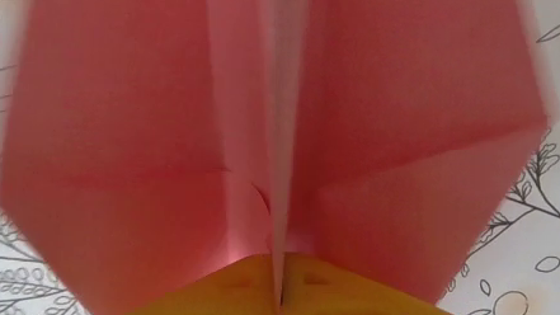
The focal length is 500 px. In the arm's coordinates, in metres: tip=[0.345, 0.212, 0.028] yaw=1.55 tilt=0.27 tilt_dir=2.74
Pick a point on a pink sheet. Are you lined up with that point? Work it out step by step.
Pink sheet: pixel (276, 60)
Spot straight below the gripper: (268, 237)
Error right in the image ≈ 0.002 m
Error up in the image ≈ 0.039 m
Image right, in the arm's axes = (cos(yaw), sin(yaw)) = (cos(1.55), sin(1.55)) = (0.021, 1.000)
Image up, in the arm's axes = (-sin(yaw), cos(yaw)) = (-1.000, 0.021)
Move = error right × image right + error up × image up = 0.002 × (0.021, 1.000) + 0.039 × (-1.000, 0.021) = (-0.039, 0.003) m
Goal = tip + move = (0.345, 0.212) + (-0.039, 0.003) = (0.306, 0.215) m
Length of the move = √((-0.039)² + 0.003²) = 0.039 m
Lined up (within 0.02 m)? 0.039 ≥ 0.02, so no
